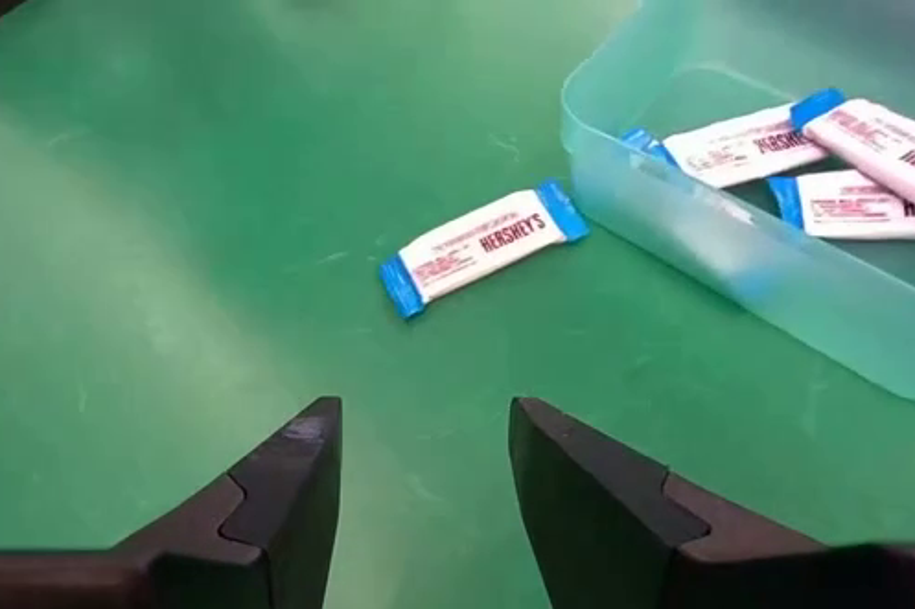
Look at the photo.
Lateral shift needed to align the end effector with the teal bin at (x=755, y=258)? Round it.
About 0.12 m right.
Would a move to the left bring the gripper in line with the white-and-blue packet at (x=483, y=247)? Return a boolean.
False
